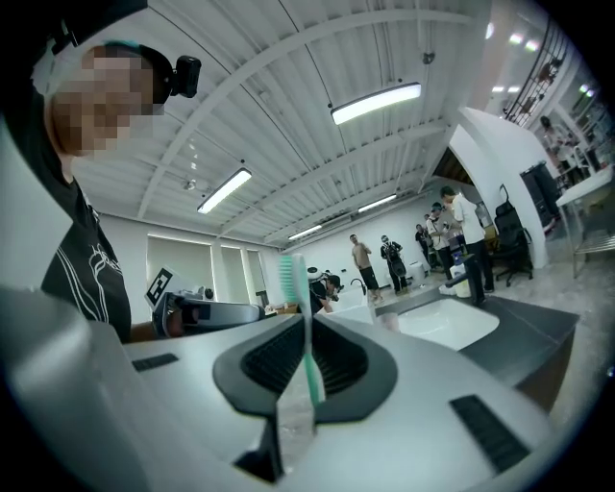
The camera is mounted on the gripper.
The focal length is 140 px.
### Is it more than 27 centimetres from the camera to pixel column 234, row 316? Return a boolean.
False

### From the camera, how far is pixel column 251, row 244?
About 443 centimetres.

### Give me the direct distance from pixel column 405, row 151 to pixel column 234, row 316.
I get 345 centimetres.

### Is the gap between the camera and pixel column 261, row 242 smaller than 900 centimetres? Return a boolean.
True

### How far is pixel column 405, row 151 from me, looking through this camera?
It's about 224 centimetres away.

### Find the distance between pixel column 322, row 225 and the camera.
It's 442 centimetres away.

